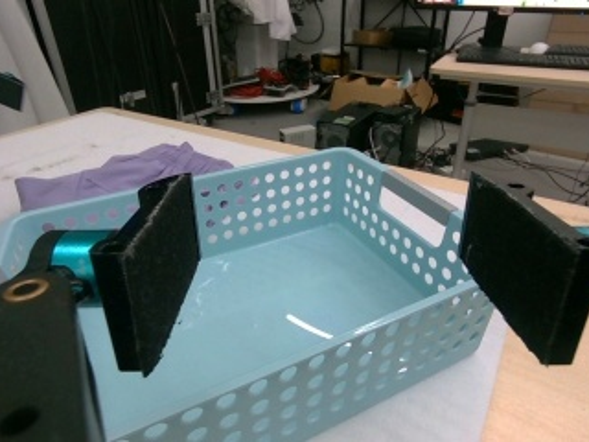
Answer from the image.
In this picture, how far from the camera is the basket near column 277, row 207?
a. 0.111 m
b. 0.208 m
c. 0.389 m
c.
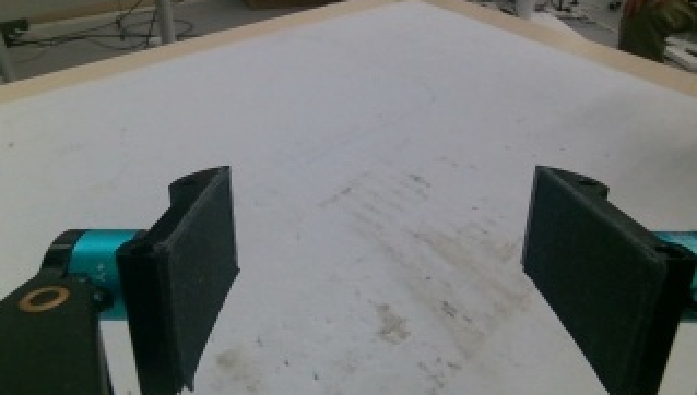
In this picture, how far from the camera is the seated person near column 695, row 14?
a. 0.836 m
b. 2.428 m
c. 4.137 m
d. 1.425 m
d.
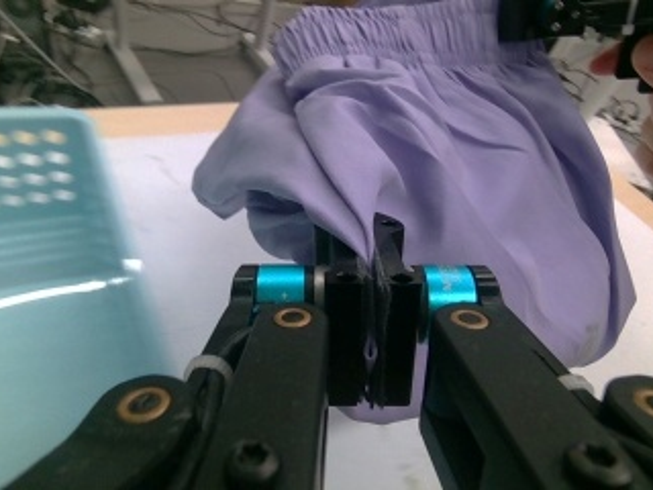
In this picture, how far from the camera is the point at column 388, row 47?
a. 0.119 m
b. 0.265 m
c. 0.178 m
c.
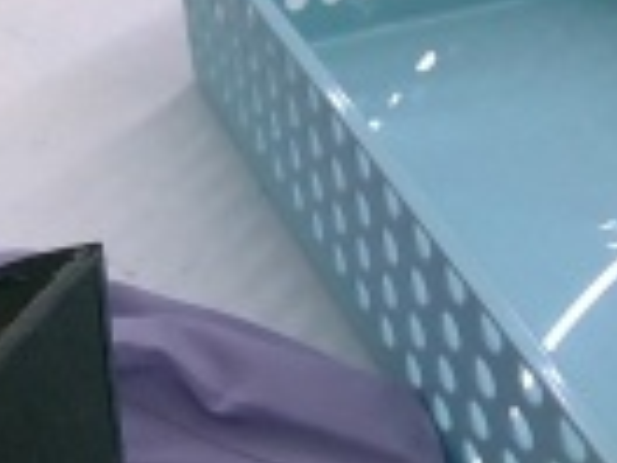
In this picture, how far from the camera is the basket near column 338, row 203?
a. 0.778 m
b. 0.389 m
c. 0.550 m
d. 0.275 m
d.
